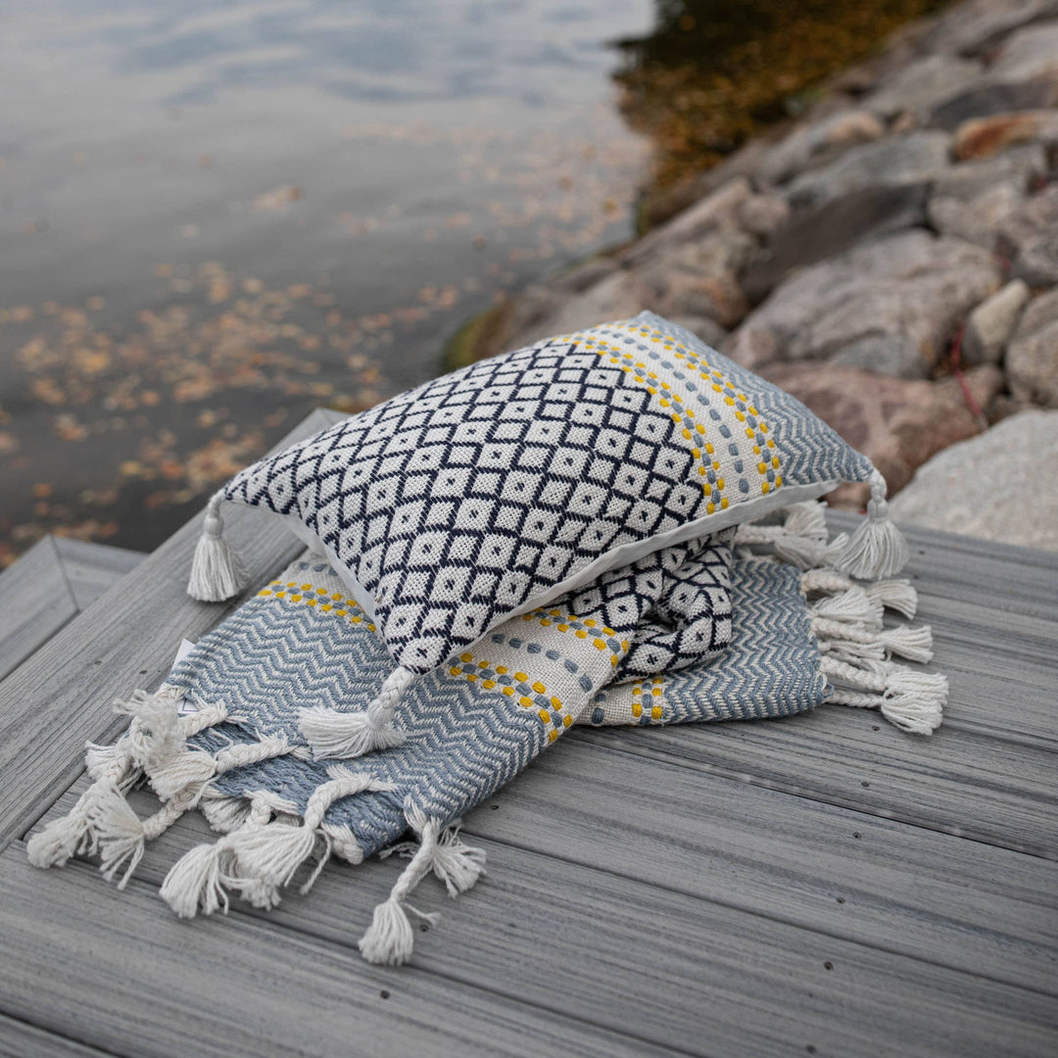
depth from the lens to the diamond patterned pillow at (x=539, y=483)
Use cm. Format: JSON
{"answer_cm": 106.5}

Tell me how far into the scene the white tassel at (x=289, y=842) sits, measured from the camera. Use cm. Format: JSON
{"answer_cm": 97.8}

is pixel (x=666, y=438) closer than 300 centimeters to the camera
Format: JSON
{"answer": true}

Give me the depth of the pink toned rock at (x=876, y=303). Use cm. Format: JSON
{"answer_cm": 191.4}

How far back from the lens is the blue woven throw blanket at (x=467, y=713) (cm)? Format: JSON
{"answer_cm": 106.3}

